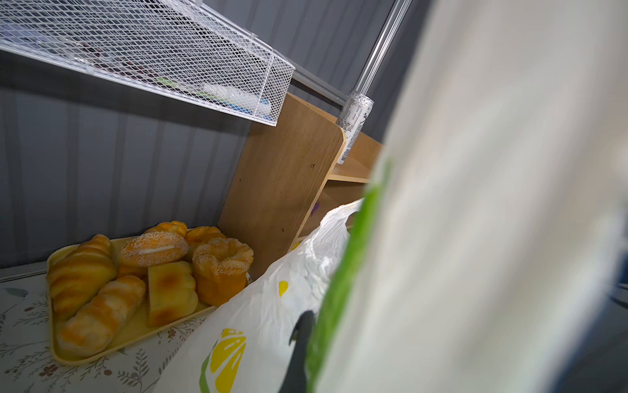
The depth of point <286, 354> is 130 millimeters.
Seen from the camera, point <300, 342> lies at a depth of 74 millimeters.
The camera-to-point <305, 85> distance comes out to 582 millimeters.
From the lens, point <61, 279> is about 342 millimeters away.
